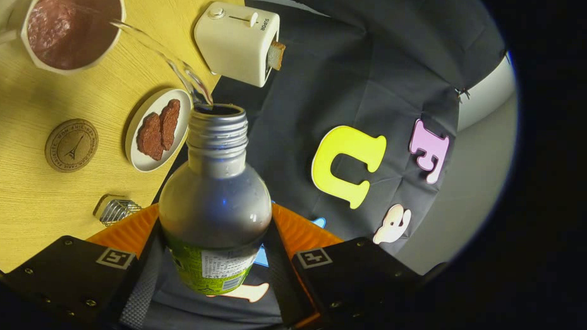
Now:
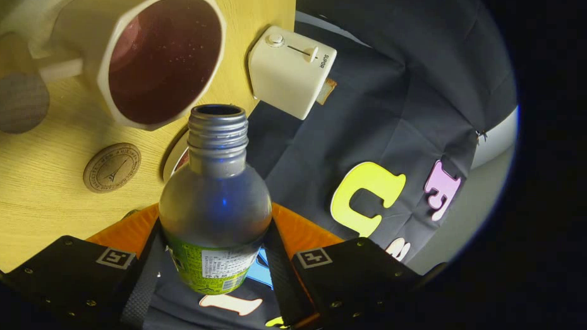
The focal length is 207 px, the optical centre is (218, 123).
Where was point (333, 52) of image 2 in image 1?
[274, 16]
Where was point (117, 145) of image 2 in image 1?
[71, 120]
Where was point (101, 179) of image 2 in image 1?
[62, 157]
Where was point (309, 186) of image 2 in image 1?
[285, 156]
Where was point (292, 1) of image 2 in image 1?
out of view
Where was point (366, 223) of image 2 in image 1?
[353, 190]
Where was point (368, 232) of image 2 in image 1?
[358, 200]
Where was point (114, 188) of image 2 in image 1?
[77, 167]
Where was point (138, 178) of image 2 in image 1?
[101, 157]
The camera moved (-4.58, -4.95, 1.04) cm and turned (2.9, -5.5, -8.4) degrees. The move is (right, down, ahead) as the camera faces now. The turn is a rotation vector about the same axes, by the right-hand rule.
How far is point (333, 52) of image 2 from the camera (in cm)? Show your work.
In image 1: (274, 16)
Lens distortion: too large to triangulate
Depth by eye ≈ 36.1 cm
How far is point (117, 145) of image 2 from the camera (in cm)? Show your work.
In image 1: (71, 120)
Lens distortion: too large to triangulate
Depth by eye ≈ 23.5 cm
